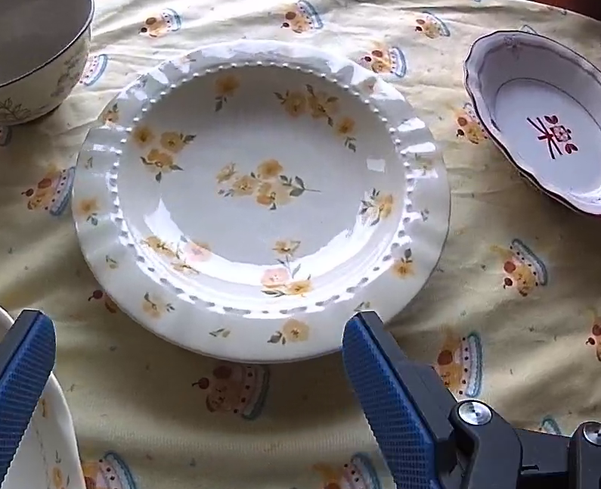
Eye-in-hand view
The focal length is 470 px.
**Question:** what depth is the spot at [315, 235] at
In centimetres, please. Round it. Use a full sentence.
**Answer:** The spot at [315, 235] is at a depth of 26 centimetres.

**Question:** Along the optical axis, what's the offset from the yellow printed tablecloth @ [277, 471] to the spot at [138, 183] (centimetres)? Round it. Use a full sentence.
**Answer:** Seen from the camera, the spot at [138, 183] lies further off than the yellow printed tablecloth @ [277, 471] by about 4 centimetres.

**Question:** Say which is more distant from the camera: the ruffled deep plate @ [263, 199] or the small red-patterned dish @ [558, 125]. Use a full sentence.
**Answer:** Between the small red-patterned dish @ [558, 125] and the ruffled deep plate @ [263, 199], the one that lies farther from the camera is the small red-patterned dish.

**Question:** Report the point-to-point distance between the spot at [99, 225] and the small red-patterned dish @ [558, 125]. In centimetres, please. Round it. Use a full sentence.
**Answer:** The segment joining the spot at [99, 225] and the small red-patterned dish @ [558, 125] has a length of 34 centimetres.

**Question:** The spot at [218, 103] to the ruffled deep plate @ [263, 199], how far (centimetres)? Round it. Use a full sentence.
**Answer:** Between the spot at [218, 103] and the ruffled deep plate @ [263, 199], the distance is 7 centimetres.

